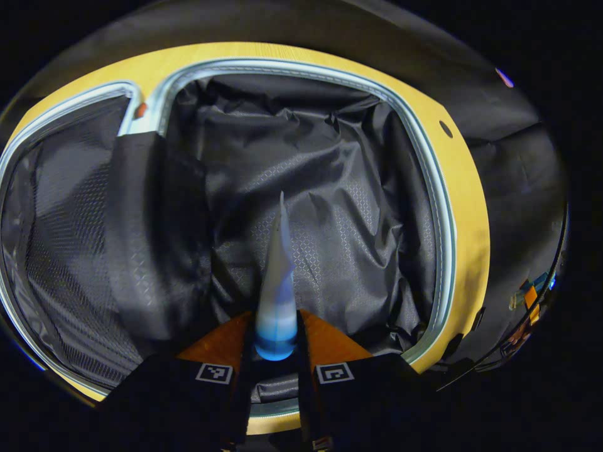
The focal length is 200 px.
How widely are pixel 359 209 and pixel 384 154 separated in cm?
7.2

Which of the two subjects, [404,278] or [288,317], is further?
[404,278]

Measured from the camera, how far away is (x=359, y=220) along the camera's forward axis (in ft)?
0.56

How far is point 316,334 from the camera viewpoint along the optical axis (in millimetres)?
100

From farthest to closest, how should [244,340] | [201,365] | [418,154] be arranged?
[418,154] → [244,340] → [201,365]

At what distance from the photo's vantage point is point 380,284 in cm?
16.8

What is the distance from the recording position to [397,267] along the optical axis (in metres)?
0.17

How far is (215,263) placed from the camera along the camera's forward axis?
0.440ft

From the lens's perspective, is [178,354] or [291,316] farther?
[291,316]

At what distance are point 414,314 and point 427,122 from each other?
1.318ft

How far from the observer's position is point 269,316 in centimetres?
10.2

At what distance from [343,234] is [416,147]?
0.363 ft

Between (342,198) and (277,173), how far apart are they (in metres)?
0.06

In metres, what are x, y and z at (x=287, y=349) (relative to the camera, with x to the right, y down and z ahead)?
(-0.006, 0.084, 0.098)

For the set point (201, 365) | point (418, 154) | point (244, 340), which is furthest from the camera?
point (418, 154)

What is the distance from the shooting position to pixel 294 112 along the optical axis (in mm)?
169

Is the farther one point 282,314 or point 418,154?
point 418,154

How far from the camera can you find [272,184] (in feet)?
0.51

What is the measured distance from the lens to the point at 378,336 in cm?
15.2

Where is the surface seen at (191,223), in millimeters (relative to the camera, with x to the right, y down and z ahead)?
(-66, -2, 107)

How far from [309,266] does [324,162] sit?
0.335 feet

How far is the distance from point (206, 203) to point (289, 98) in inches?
5.17

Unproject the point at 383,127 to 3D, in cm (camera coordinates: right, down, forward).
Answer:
(8.6, -11.1, 16.6)
